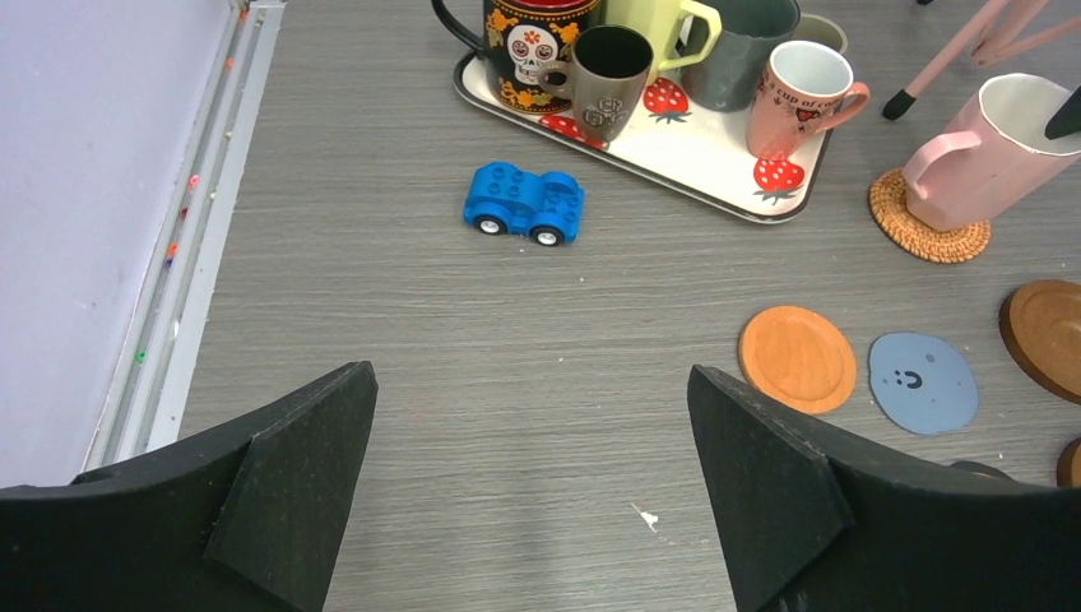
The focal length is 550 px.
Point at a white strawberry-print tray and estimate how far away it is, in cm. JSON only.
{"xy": [681, 147], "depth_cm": 52.1}
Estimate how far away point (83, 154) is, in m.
0.415
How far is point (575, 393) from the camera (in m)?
0.406
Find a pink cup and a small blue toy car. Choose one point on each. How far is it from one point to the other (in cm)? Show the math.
Pink cup: at (992, 158), depth ~ 40.1 cm
Small blue toy car: at (519, 203), depth ~ 43.9 cm
Gap in the image plane ~ 35.1 cm
Depth gap = 43.9 - 40.1 = 3.8 cm
Straight-line distance = sqrt(gap in the image plane**2 + depth gap**2) = sqrt(35.1**2 + 3.8**2) = 35.3 cm
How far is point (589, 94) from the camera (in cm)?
45.6
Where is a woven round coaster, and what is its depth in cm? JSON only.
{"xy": [943, 247], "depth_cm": 47.9}
